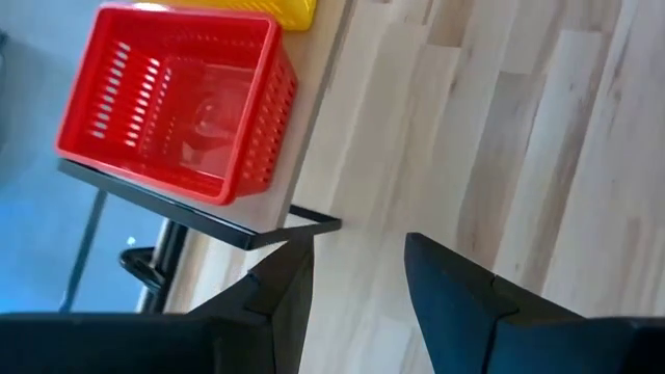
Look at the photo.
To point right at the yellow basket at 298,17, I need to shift 3.7 cm to the left and 9.0 cm up.
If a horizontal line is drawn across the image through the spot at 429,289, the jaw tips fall above it.
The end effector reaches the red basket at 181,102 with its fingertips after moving 14.0 cm to the left, 2.9 cm up and 19.2 cm forward.
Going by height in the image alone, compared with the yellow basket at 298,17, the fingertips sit lower.
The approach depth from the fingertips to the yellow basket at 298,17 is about 17.3 cm.
